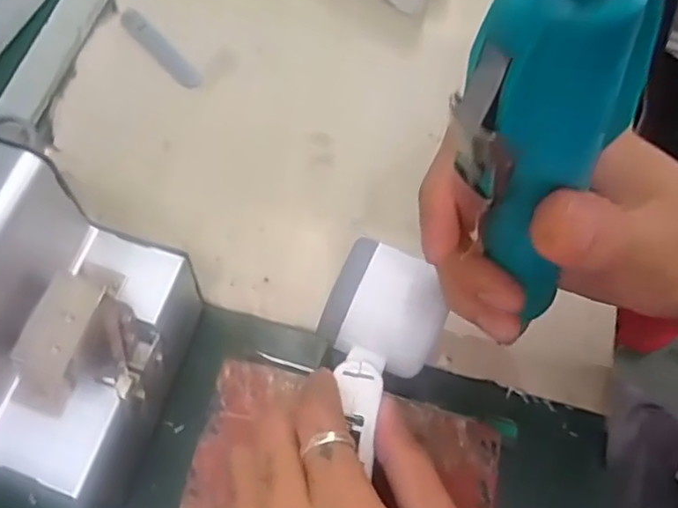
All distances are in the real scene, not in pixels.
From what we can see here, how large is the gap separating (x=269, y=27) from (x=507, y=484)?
350mm

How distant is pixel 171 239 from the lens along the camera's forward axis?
39.2cm

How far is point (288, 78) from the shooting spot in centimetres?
44.7

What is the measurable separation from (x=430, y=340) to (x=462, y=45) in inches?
10.65

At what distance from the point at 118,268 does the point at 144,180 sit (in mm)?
124

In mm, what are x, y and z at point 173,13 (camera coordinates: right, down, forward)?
(-133, -193, 475)

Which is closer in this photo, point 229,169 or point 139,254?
point 139,254

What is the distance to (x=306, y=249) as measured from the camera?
0.39 meters

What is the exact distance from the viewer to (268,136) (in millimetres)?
425

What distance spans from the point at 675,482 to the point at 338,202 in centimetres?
30.3

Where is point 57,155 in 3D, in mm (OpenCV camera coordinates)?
(-199, -70, 412)

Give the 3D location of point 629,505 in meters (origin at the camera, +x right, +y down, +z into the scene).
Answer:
(0.192, 0.169, 0.444)

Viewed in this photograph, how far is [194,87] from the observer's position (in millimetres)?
446

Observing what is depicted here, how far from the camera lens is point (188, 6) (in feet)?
1.58

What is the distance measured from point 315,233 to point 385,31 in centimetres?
18.4

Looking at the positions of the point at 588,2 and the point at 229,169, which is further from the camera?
the point at 229,169

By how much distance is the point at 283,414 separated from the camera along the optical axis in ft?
0.82

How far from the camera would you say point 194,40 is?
464 millimetres

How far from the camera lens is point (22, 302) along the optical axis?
28.0cm

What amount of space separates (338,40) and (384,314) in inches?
9.88

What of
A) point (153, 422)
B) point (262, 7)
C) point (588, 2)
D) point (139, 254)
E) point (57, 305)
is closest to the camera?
point (588, 2)

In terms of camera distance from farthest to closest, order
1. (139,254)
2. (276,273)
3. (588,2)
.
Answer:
1. (276,273)
2. (139,254)
3. (588,2)

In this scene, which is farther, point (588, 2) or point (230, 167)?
point (230, 167)
